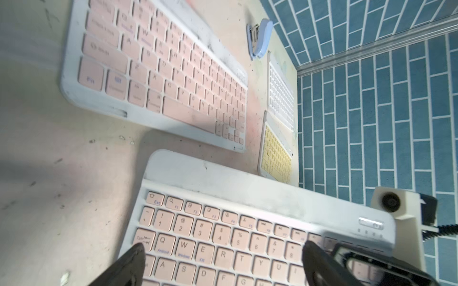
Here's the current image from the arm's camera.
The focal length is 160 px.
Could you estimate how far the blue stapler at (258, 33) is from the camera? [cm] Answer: Roughly 30.9 cm from the viewpoint.
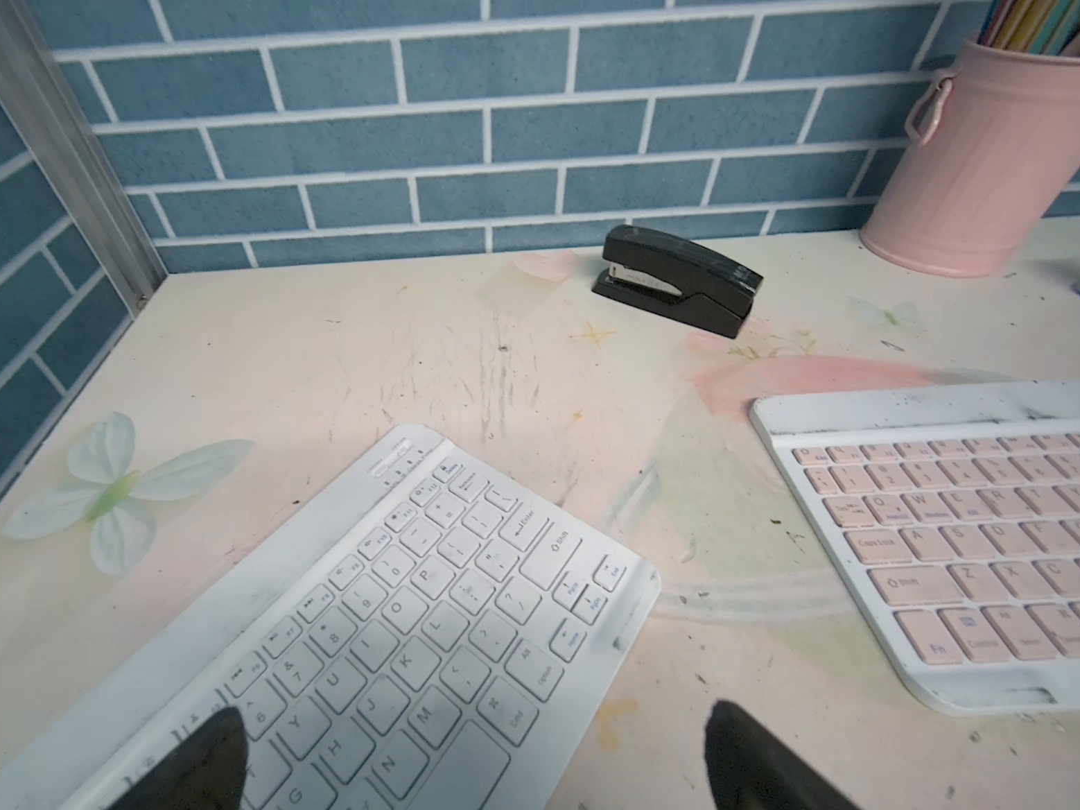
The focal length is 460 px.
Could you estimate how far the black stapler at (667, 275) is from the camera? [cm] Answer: Roughly 30.3 cm from the viewpoint.
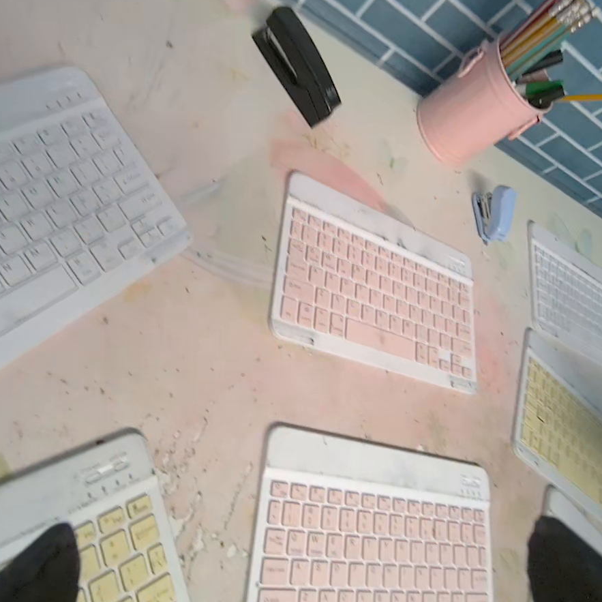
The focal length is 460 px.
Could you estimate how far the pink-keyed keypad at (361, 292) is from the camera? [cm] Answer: Roughly 41.9 cm from the viewpoint.
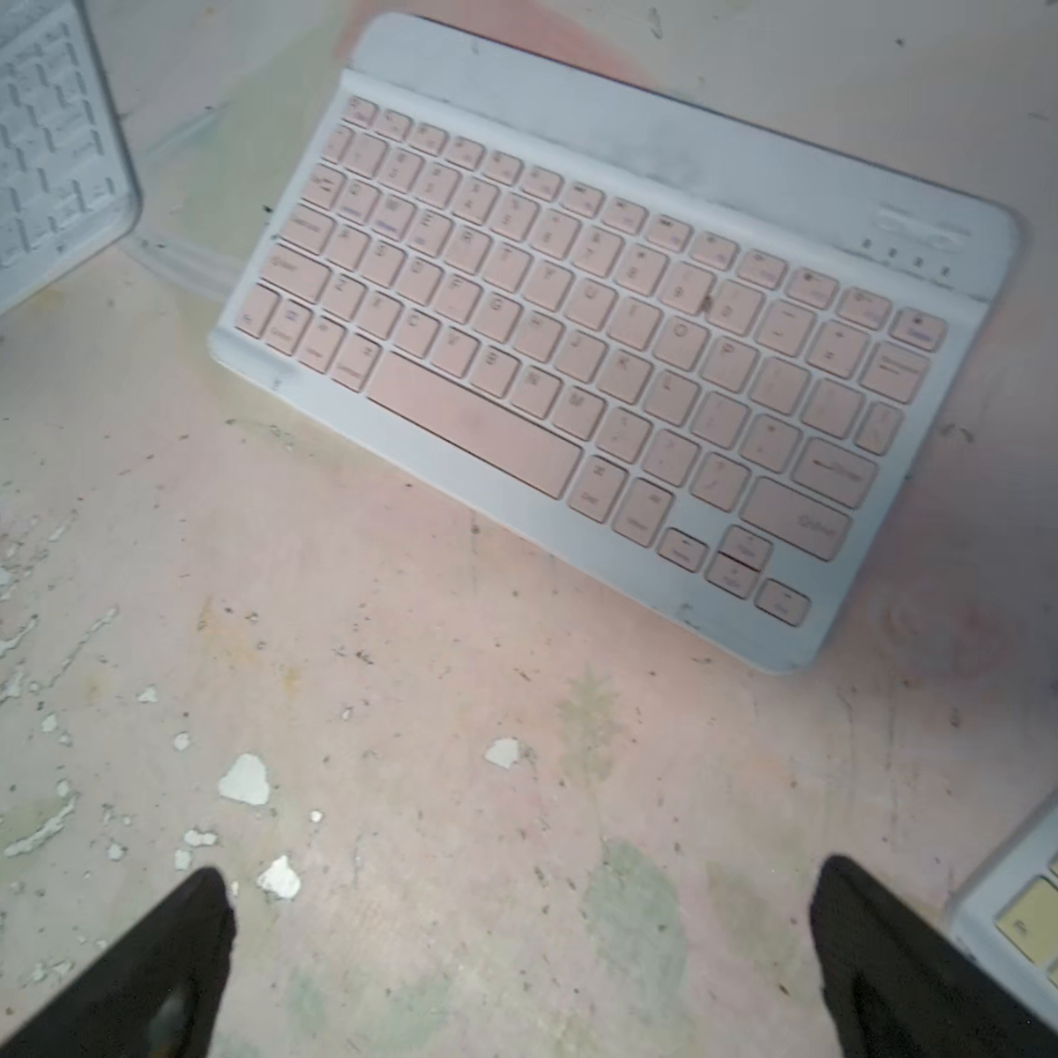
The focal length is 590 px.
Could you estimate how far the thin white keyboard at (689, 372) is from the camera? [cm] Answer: Roughly 20.5 cm from the viewpoint.
